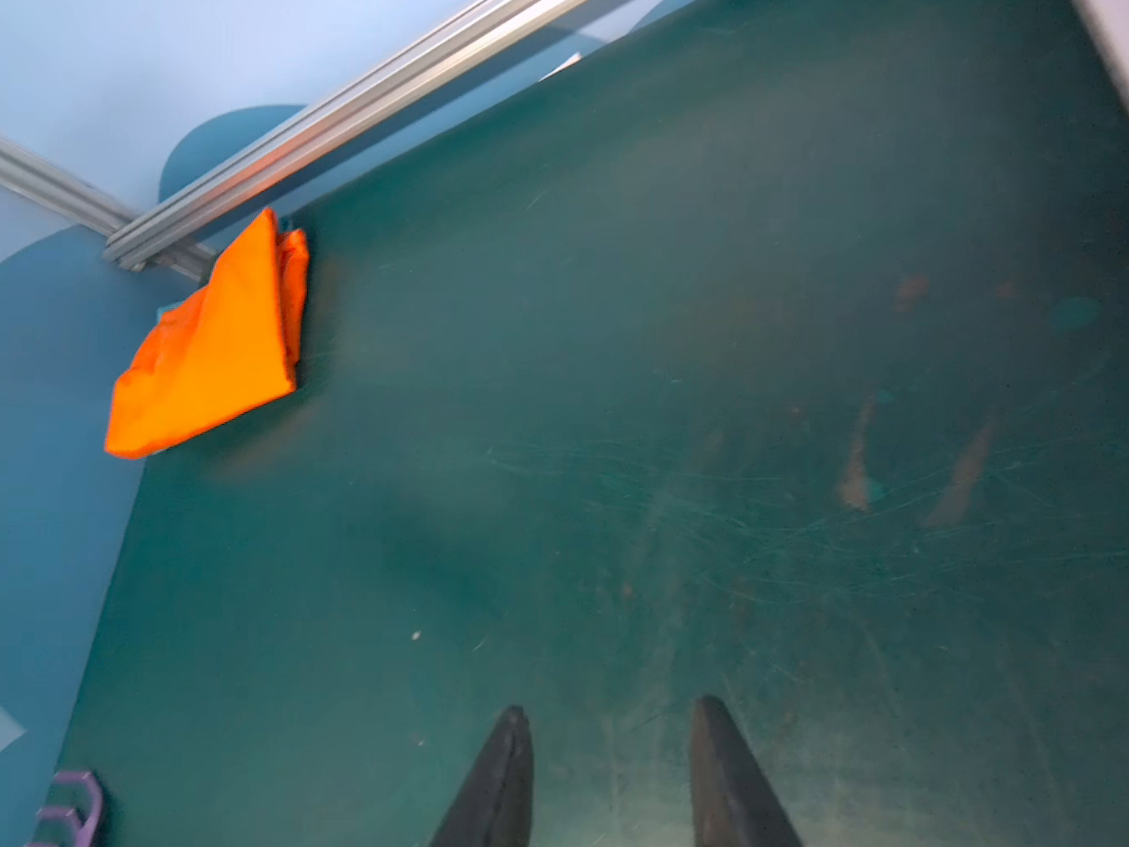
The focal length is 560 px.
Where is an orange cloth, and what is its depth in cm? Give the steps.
Location: (214, 363)
Opposite edges: (127, 457), (305, 272)
Size in pixels = sqrt((305 - 127)^2 + (457 - 272)^2) = 257 px
Physical size: about 26.6 cm
Depth = focal length * physical size / size in pixels = 560 * 26.6 / 257 = 58.0 cm
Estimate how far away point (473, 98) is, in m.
0.53
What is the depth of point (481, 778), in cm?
7.6
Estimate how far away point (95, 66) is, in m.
0.53
